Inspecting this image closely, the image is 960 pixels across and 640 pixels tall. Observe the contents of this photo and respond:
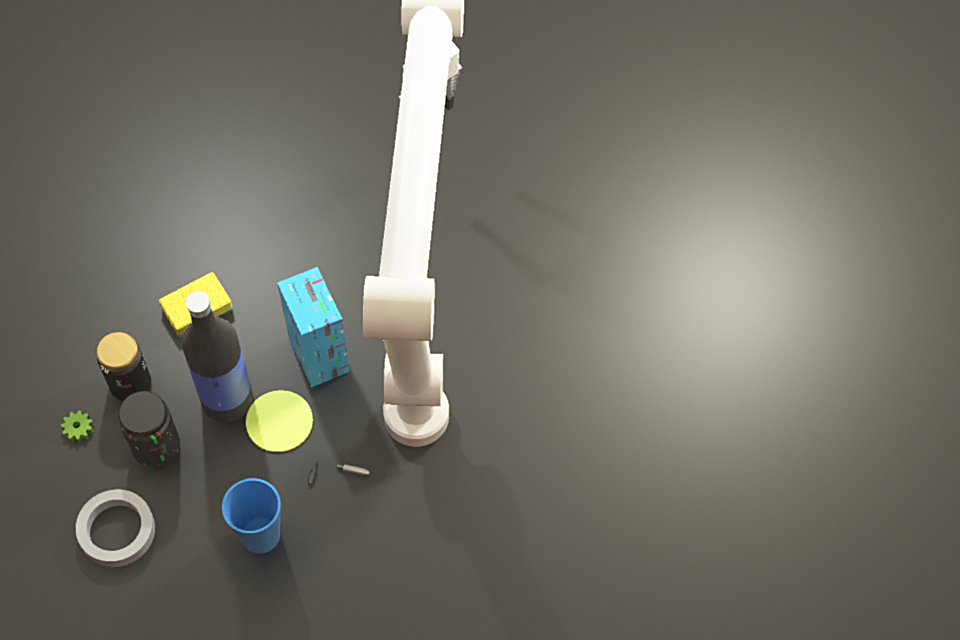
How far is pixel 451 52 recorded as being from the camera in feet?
7.757

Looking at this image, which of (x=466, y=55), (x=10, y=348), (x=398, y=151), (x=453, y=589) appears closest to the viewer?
(x=398, y=151)

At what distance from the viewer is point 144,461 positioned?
2.422m

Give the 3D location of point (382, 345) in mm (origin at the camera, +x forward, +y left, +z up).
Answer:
(2532, 144, -38)

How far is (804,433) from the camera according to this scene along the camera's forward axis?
2.471 m

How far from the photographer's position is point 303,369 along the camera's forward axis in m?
2.511

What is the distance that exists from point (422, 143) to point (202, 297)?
14.83 inches

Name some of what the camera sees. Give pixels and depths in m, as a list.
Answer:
- jar (122, 365): 2.389 m
- cup (253, 514): 2.392 m

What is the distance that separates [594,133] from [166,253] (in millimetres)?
692

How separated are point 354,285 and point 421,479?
0.330 m

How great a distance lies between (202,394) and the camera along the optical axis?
7.895 ft

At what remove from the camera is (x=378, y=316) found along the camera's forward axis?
193.7cm

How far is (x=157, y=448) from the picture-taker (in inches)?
93.92

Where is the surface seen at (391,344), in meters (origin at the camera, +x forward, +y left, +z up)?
(2.044, 0.106, -0.029)

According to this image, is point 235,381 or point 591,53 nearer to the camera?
point 235,381

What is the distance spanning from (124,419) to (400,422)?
1.263ft

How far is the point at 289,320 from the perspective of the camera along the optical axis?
2.426m

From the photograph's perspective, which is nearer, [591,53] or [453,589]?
[453,589]
